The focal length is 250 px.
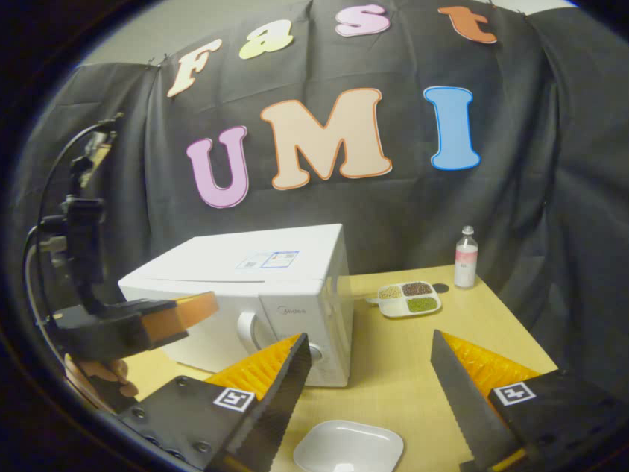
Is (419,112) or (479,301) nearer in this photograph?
(479,301)

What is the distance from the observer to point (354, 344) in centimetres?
46.1

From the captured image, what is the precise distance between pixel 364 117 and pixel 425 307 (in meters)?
0.60

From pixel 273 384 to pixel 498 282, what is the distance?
907mm

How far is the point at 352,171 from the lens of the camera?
656 millimetres

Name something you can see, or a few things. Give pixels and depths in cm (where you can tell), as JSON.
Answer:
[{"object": "small bottle", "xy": [465, 257], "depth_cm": 52.0}, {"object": "white square plate", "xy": [349, 452]}, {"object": "white microwave oven", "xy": [247, 291], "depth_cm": 29.1}, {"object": "pale curved door handle", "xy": [248, 331], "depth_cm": 27.3}]

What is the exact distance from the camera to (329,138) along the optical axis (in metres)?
0.63

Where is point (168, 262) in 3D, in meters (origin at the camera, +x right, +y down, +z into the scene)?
(-0.328, 0.061, 0.449)

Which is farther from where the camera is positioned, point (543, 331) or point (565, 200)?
point (543, 331)

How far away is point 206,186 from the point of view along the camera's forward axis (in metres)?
0.81

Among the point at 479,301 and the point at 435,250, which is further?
the point at 435,250

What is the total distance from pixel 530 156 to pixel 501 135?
5.48 inches

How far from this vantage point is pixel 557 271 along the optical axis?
0.50 metres

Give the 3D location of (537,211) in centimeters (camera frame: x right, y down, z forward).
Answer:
(73.8, -10.2, 53.4)

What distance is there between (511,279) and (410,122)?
0.73 meters

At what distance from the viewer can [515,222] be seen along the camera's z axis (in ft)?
1.89

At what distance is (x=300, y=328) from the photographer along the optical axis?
28.4 centimetres

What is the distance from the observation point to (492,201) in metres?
0.57
